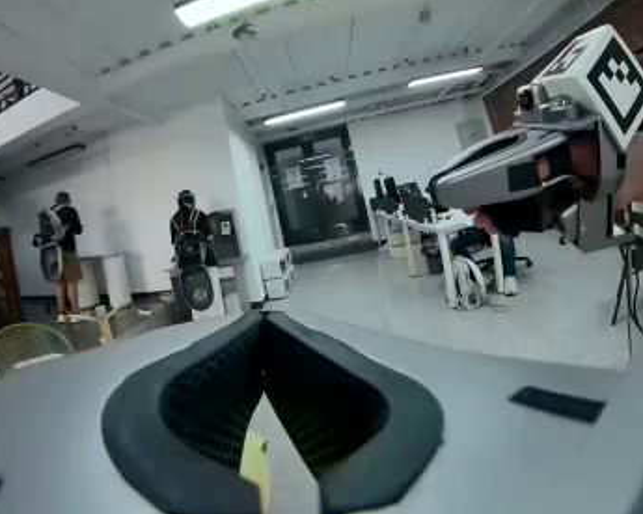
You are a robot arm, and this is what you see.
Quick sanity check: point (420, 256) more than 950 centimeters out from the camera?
no
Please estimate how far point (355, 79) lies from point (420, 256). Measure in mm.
That's roughly 2874 millimeters.
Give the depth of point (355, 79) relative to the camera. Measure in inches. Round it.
148 inches or so.
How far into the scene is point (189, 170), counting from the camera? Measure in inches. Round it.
128 inches.
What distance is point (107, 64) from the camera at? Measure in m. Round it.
Its depth is about 1.70 meters.
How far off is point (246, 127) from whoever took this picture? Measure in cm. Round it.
430 centimeters or so.
